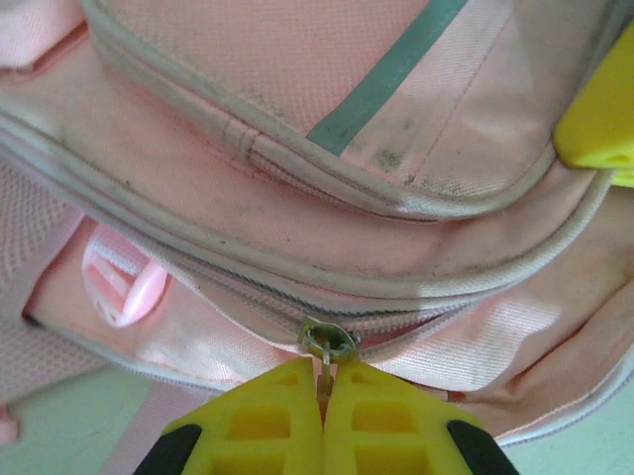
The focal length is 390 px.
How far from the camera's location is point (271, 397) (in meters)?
0.07

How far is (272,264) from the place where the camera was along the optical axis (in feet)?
0.29

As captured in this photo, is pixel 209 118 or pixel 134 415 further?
pixel 134 415

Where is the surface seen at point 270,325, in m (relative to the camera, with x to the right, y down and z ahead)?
(-0.012, 0.022, 0.097)

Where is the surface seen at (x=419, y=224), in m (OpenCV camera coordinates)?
(0.027, -0.003, 0.102)

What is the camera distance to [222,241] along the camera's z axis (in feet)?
0.29

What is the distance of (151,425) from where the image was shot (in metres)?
0.17

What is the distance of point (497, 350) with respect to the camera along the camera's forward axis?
0.11m

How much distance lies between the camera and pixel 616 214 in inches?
4.95

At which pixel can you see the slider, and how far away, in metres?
(329, 340), 0.088 metres

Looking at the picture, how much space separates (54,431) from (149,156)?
0.14m

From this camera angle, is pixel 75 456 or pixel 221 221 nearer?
pixel 221 221

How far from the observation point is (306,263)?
0.299 feet

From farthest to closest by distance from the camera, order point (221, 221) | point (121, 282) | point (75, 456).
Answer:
point (75, 456) → point (121, 282) → point (221, 221)

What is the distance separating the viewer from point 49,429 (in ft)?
0.55

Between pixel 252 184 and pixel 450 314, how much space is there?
0.199 feet
